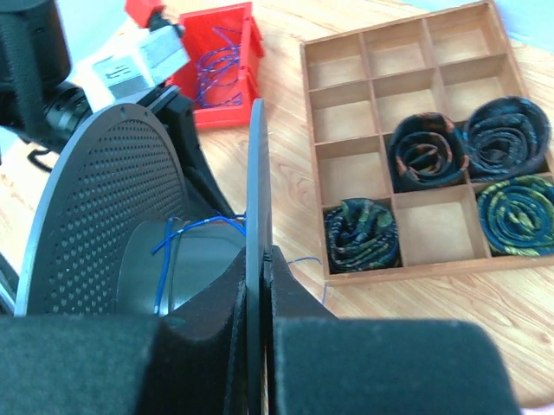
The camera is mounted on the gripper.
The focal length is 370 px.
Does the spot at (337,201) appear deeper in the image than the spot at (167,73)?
Yes
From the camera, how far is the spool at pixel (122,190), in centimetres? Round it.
About 16 cm
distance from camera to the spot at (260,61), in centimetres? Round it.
About 61 cm
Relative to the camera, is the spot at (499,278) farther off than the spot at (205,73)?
No
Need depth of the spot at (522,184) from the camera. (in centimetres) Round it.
About 40 cm
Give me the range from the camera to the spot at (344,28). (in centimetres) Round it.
About 59 cm
